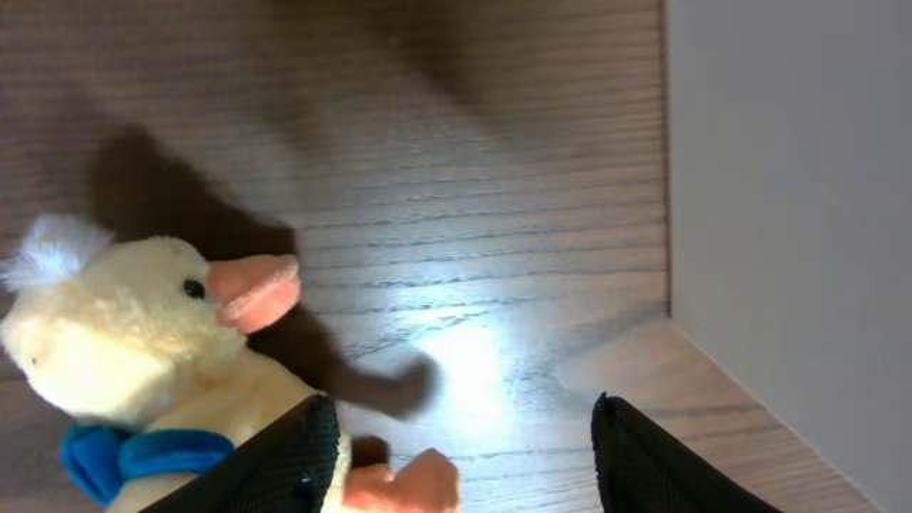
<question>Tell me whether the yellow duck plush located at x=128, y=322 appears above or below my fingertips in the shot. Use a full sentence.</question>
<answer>In the shot, the yellow duck plush located at x=128, y=322 is above the fingertips.</answer>
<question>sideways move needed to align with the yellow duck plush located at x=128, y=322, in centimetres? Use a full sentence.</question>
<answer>To line the gripper up with the yellow duck plush located at x=128, y=322, it needs to move 7.7 centimetres to the left.</answer>
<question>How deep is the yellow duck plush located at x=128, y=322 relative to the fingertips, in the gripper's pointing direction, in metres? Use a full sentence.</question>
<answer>The forward distance from the fingertips along the gripper's axis to the yellow duck plush located at x=128, y=322 is 0.019 metres.</answer>
